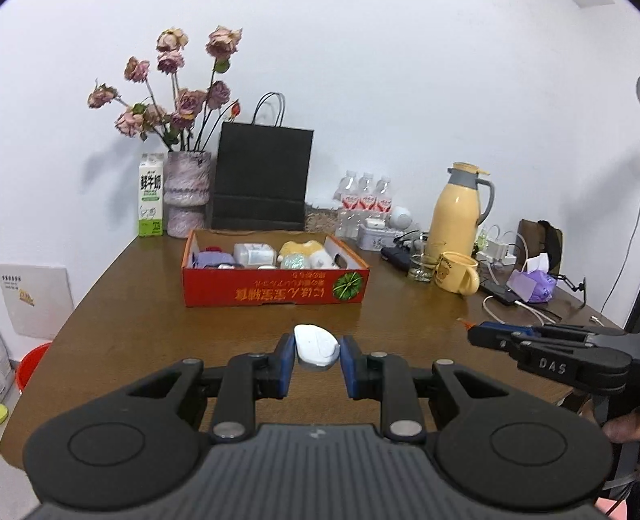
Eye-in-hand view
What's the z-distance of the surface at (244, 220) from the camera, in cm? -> Approximately 81.1 cm.
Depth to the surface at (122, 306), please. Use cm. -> Approximately 42.7 cm.
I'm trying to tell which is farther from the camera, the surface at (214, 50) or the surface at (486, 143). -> The surface at (486, 143).
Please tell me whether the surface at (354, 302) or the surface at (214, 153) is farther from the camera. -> The surface at (214, 153).
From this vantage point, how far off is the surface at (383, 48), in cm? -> Approximately 80.7 cm.
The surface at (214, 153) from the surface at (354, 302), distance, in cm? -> Approximately 57.2 cm.
